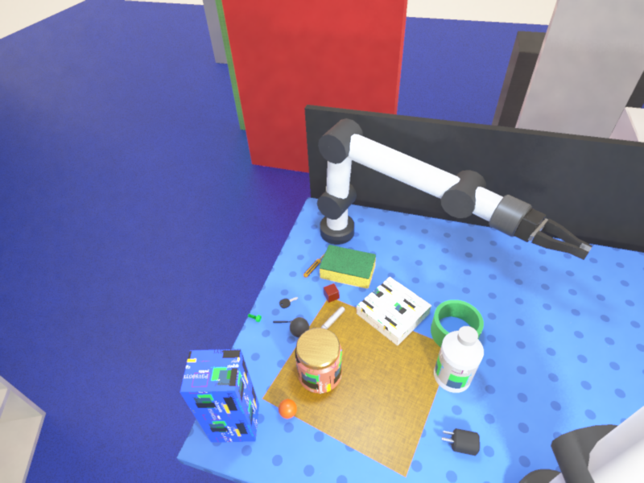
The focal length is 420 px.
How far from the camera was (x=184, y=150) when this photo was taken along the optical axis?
9.068 ft

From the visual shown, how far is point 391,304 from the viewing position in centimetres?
84.7

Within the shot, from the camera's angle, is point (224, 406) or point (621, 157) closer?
point (224, 406)

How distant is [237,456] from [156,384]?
107.3 cm

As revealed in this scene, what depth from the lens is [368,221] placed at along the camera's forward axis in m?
1.068

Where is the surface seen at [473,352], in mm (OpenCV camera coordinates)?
(245, 180, 674)

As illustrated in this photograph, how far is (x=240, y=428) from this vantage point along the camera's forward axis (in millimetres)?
658

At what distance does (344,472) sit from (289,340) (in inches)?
10.25

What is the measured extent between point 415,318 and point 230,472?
42.5 centimetres

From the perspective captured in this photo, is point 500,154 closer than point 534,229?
No

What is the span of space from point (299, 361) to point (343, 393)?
11.1cm

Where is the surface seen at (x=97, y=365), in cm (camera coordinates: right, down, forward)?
(-89.9, 49.9, 167.6)

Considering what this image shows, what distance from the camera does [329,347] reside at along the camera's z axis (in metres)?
0.707

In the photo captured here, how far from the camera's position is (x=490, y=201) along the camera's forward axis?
761 millimetres

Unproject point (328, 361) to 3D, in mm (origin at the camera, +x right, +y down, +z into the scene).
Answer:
(10, 198, 689)

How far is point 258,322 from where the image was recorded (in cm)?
86.0

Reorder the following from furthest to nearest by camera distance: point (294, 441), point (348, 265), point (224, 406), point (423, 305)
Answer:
point (348, 265) > point (423, 305) > point (294, 441) > point (224, 406)

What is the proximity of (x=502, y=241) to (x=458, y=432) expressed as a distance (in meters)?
0.501

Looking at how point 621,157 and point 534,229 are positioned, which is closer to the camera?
point 534,229

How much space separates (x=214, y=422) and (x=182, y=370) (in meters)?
1.105

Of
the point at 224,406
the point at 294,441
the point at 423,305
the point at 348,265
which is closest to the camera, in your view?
the point at 224,406

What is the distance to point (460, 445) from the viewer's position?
0.655 m

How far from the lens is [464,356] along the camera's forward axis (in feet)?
2.212
